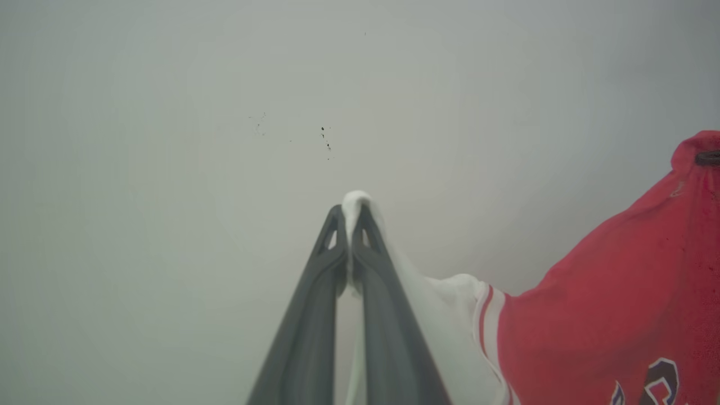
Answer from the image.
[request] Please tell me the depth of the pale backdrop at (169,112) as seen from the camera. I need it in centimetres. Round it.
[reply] 40 centimetres
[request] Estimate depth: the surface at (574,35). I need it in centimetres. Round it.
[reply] 46 centimetres
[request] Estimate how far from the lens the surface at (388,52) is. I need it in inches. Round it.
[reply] 17 inches
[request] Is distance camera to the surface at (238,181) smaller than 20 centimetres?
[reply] no
